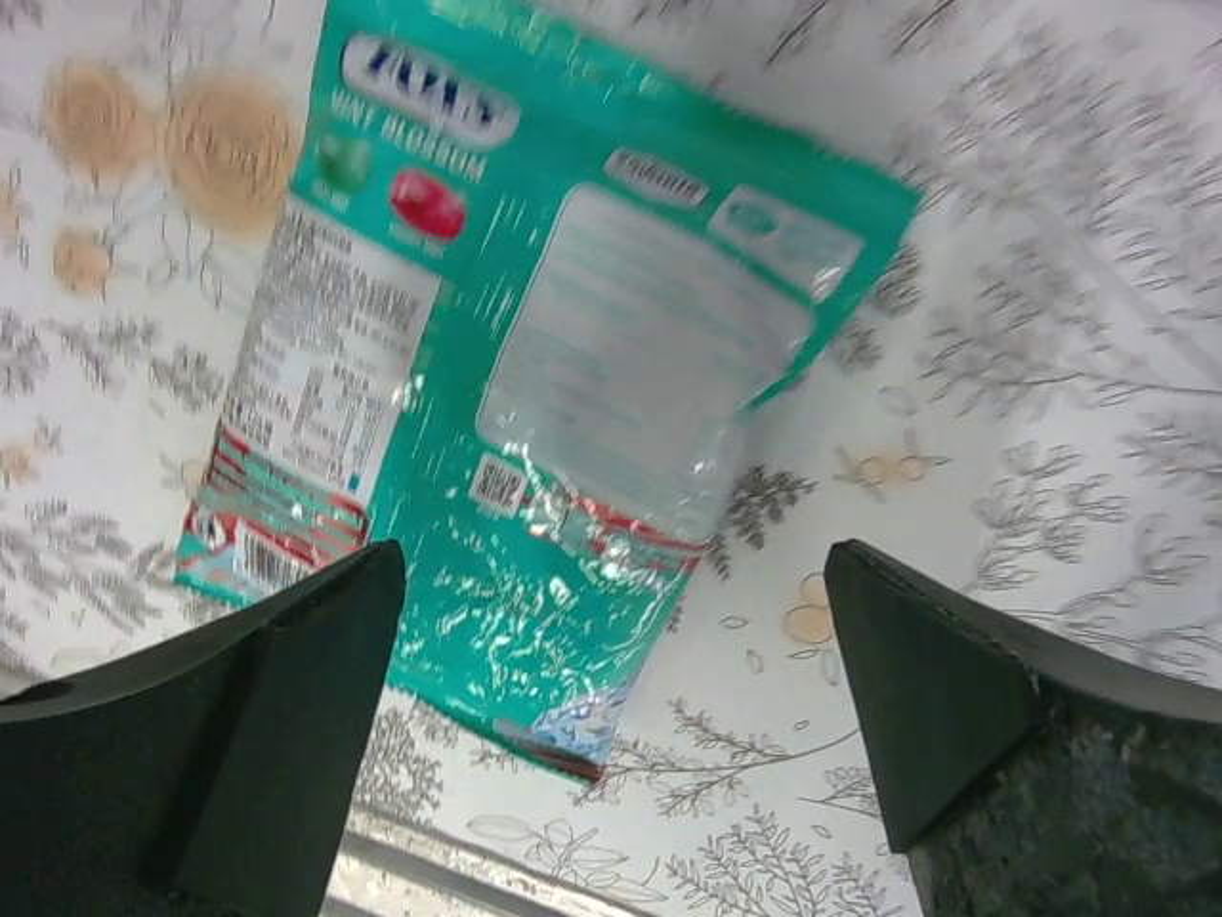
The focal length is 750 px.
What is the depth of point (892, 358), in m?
0.17
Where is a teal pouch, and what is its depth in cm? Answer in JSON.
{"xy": [548, 268], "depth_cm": 15.7}
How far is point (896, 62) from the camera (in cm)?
15.9
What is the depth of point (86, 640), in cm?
24.1
